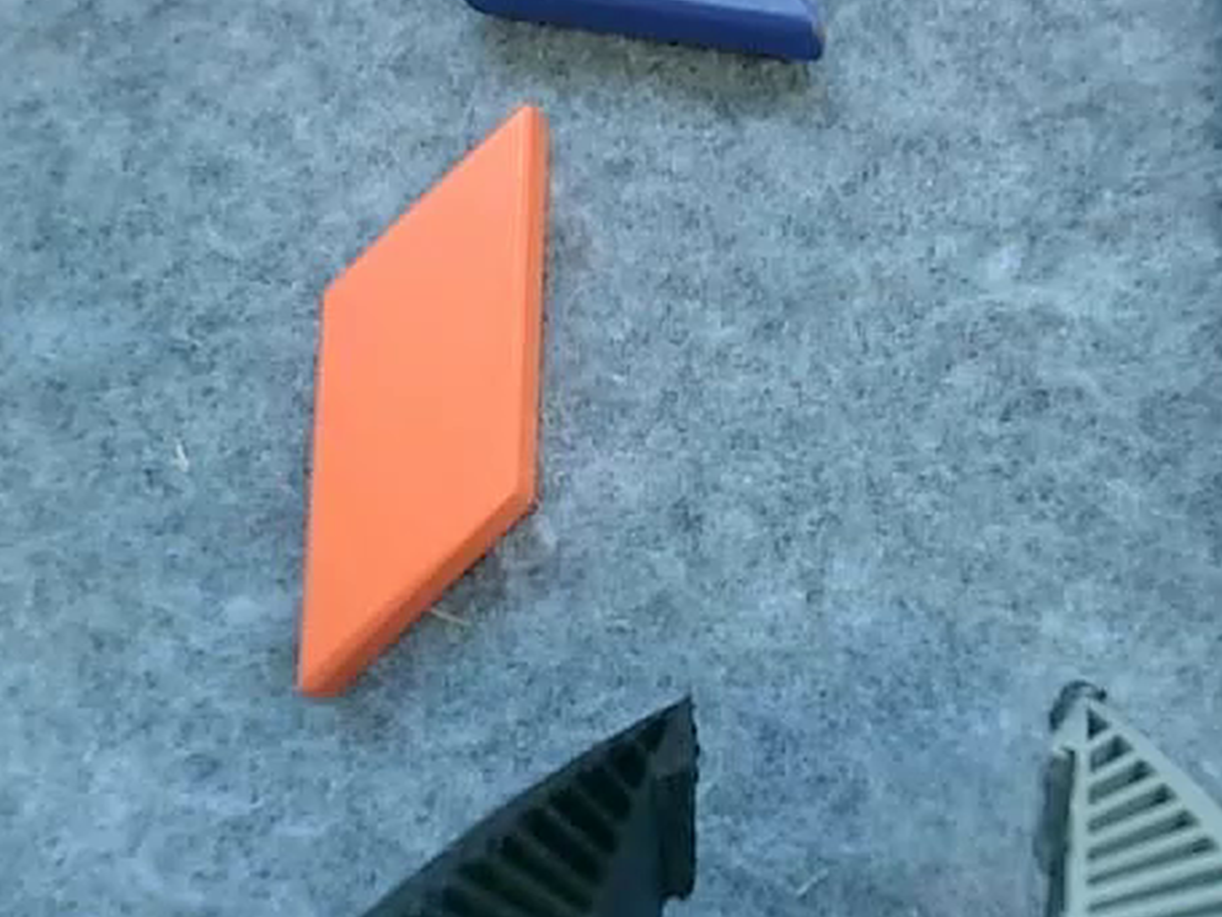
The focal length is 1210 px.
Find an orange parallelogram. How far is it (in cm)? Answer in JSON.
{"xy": [424, 398], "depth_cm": 14.0}
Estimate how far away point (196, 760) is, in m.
0.145
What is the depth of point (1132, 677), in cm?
13.3
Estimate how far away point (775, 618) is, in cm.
13.9
